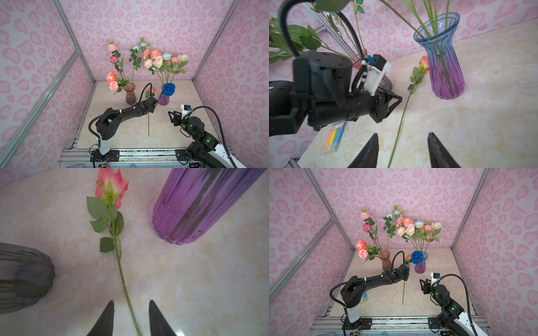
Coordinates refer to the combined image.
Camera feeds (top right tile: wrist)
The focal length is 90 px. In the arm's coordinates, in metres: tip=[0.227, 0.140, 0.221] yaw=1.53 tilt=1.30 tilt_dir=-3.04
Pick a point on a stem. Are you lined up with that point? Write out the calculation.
Stem: at (400, 122)
Going straight down, the gripper lands at: (442, 166)
Error right in the picture ≈ -0.112 m
Error up in the picture ≈ 0.127 m
Picture right, in the arm's axes = (cos(yaw), sin(yaw)) = (cos(1.53), sin(1.53)) = (0.041, 0.999)
Picture up, in the arm's axes = (-sin(yaw), cos(yaw)) = (-0.999, 0.041)
Move = error right × picture right + error up × picture up = -0.112 × (0.041, 0.999) + 0.127 × (-0.999, 0.041) = (-0.131, -0.107) m
New position = tip + move = (0.227, 0.140) + (-0.131, -0.107) = (0.096, 0.033) m
Length of the move = √((-0.131)² + (-0.107)²) = 0.169 m
Lined up (within 0.02 m)? 0.169 ≥ 0.02, so no
